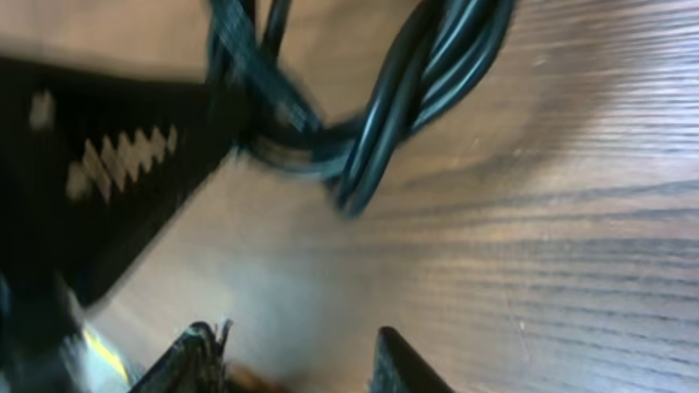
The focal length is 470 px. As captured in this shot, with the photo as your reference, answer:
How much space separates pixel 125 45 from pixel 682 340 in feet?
1.702

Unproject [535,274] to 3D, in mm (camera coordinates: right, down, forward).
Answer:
(86, 36, 230)

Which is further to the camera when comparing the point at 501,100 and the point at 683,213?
the point at 501,100

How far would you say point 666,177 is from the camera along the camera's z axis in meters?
0.193

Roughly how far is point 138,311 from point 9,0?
0.521m

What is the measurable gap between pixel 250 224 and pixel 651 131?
0.269 meters

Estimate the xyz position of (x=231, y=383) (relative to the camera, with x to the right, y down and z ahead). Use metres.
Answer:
(-0.107, 0.167, 0.419)

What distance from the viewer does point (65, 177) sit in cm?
10.3

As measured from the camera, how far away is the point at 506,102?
0.227 m

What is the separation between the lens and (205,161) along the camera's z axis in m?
0.130

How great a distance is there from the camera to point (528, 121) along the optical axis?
0.222 metres

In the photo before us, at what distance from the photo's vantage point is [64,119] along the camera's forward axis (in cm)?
11.0

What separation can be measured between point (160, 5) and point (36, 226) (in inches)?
15.62

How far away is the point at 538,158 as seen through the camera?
222 millimetres

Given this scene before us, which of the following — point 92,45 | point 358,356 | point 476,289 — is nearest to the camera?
point 476,289

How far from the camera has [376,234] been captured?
28.8 cm

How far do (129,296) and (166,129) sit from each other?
49.5 centimetres

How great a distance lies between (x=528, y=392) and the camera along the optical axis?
0.789ft

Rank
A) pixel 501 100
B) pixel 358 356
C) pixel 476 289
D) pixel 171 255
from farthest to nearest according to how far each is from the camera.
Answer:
1. pixel 171 255
2. pixel 358 356
3. pixel 476 289
4. pixel 501 100

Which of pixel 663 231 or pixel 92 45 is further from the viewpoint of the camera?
pixel 92 45

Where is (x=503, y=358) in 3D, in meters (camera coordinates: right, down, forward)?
(0.076, 0.081, 0.246)

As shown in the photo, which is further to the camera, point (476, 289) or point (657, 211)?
point (476, 289)

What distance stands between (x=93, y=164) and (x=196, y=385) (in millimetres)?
66
